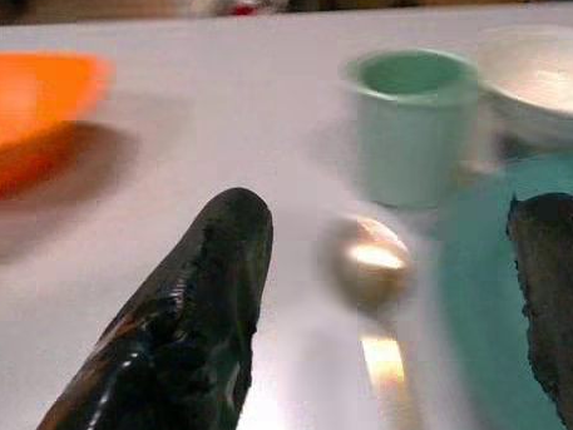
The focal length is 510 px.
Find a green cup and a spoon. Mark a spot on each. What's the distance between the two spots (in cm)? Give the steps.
Green cup: at (416, 148), depth: about 29.7 cm
Spoon: at (370, 258), depth: about 27.9 cm
Offset in the image plane: about 6.8 cm
Depth offset = 29.7 - 27.9 = 1.8 cm
Straight-line distance = sqrt(offset in the image plane^2 + depth offset^2) = sqrt(6.8^2 + 1.8^2) = 7.0 cm
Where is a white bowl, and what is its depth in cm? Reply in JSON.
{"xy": [562, 85], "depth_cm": 40.1}
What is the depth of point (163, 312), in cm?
6.3
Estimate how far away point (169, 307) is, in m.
0.063
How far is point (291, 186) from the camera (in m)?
0.343
